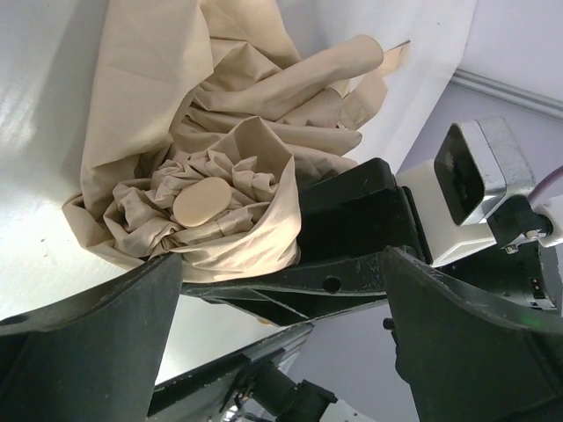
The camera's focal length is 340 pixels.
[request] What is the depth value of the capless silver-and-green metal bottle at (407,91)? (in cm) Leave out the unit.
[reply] No capless silver-and-green metal bottle in this image.
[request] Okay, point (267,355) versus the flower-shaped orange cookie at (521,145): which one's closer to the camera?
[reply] Not in view.
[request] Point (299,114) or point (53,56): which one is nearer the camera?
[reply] point (53,56)
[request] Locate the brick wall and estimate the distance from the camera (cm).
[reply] Brick wall not visible.
